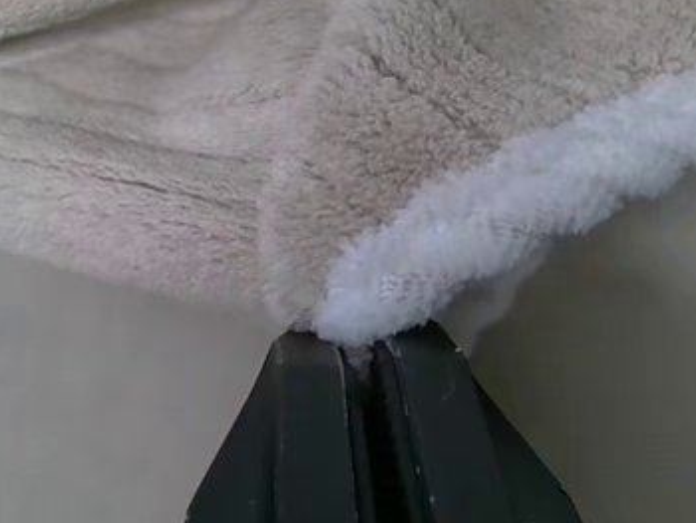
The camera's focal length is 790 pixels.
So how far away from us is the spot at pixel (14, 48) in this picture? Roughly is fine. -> About 0.16 m
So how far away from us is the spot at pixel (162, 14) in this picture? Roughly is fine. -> About 0.14 m
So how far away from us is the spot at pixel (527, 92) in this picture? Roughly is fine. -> About 0.09 m
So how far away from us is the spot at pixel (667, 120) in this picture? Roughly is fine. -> About 0.09 m
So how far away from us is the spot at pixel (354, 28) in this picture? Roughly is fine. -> About 0.10 m
